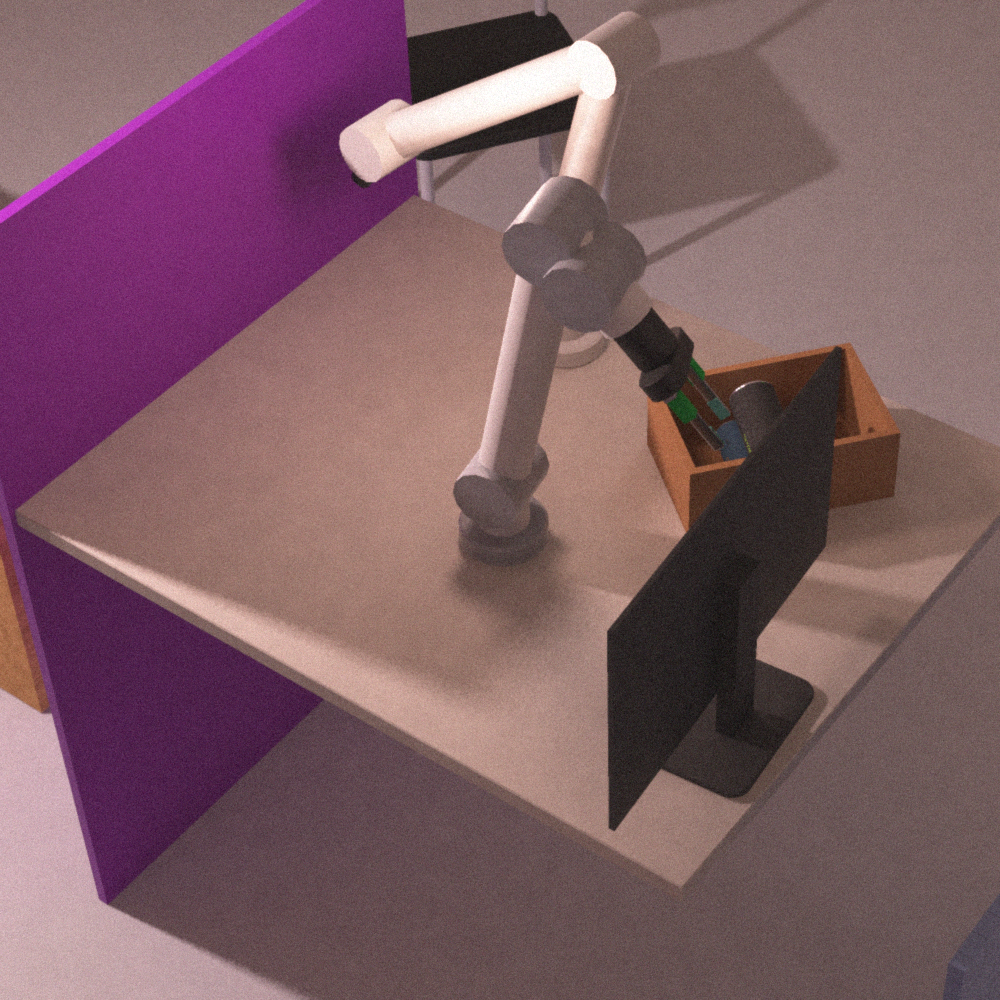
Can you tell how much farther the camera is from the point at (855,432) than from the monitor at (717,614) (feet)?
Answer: 1.8 feet
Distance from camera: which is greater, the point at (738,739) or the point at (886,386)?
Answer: The point at (886,386)
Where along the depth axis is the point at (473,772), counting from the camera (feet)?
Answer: 9.8 feet
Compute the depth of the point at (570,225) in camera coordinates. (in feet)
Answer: 9.2 feet
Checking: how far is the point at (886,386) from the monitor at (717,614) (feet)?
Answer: 6.9 feet
